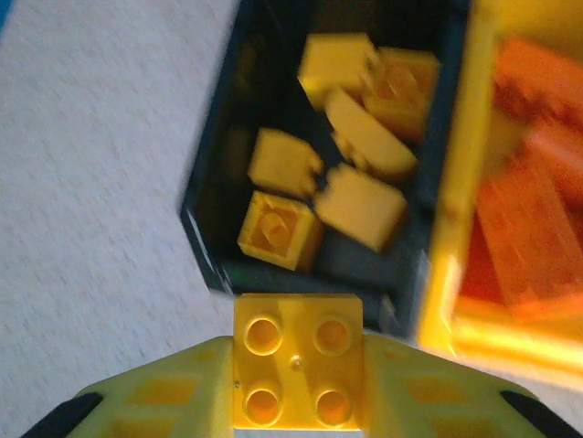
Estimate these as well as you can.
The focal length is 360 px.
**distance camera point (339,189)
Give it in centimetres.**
~20.2 cm

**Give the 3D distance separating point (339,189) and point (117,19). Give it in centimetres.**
~30.1 cm

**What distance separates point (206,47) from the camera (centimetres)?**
~30.1 cm

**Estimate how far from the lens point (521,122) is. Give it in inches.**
~7.7 in

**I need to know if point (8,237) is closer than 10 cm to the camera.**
nope

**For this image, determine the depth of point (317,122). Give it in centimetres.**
~24.8 cm

